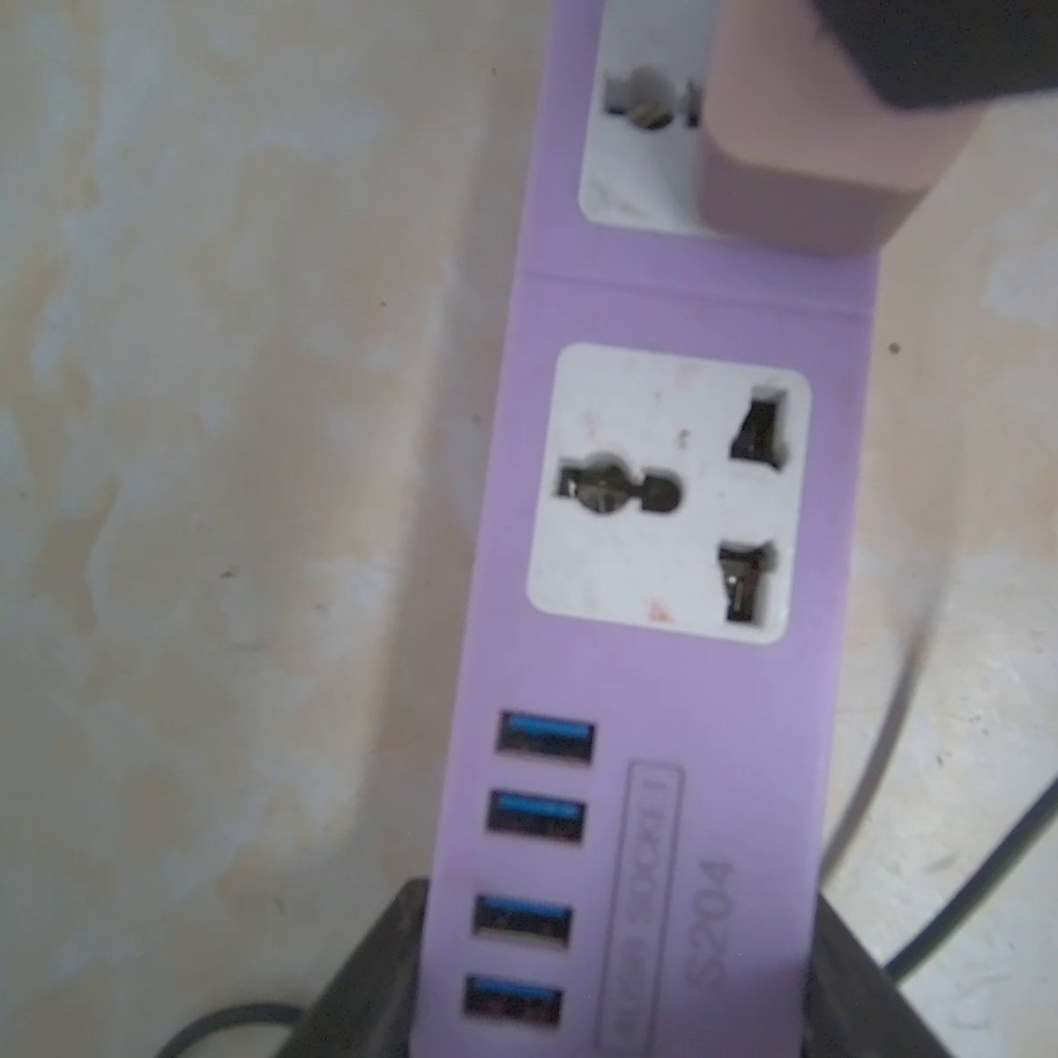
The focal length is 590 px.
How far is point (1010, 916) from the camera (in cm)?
9.5
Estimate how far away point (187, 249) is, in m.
0.107
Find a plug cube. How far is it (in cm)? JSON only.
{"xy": [803, 175], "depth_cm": 5.8}
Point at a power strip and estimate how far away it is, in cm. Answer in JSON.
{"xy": [668, 676], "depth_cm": 6.9}
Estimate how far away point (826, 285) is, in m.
0.070
